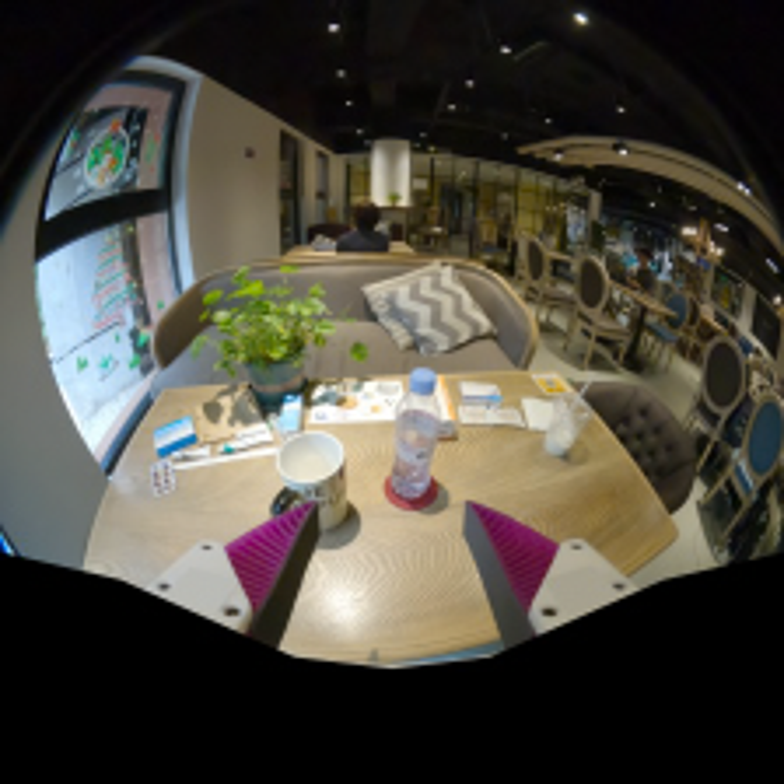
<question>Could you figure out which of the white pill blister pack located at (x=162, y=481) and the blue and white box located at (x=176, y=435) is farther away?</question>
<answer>The blue and white box.</answer>
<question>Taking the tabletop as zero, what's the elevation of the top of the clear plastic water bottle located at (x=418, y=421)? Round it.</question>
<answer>22 centimetres.</answer>
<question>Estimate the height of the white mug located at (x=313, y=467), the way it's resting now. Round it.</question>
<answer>13 centimetres.</answer>
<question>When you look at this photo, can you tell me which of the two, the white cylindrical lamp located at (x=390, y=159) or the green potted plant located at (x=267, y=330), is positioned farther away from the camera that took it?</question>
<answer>The white cylindrical lamp.</answer>
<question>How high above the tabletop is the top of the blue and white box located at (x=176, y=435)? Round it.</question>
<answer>3 centimetres.</answer>
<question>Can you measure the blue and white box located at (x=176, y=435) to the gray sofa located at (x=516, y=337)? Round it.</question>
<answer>132 centimetres.</answer>
